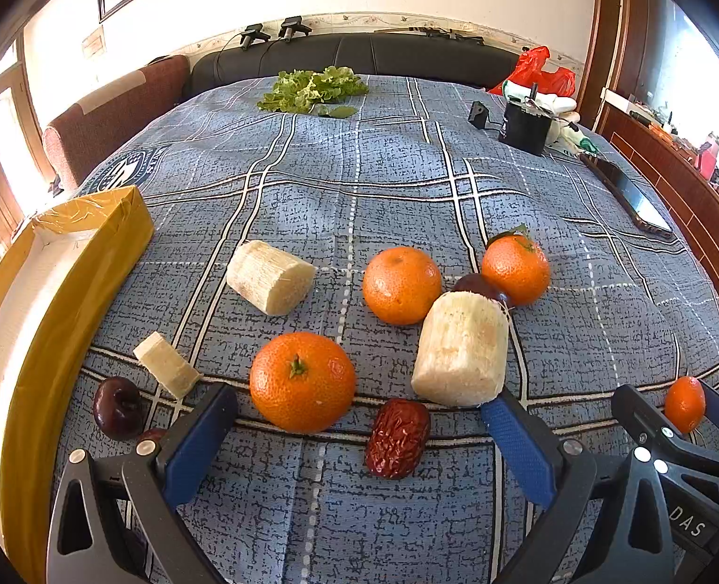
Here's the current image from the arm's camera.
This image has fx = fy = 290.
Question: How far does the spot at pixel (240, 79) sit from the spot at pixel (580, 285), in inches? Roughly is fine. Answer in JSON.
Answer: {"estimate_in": 61}

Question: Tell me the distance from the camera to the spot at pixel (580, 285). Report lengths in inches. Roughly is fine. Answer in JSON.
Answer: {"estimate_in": 6}

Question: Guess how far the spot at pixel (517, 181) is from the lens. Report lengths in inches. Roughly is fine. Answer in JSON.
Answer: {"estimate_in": 8}

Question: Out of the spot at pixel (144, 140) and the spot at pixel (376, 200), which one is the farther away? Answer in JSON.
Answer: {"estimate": "spot at pixel (144, 140)"}

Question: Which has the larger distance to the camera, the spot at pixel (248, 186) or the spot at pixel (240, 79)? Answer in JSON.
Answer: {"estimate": "spot at pixel (240, 79)"}

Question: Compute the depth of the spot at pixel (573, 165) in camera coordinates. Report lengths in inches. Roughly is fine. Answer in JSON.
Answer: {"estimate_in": 10}

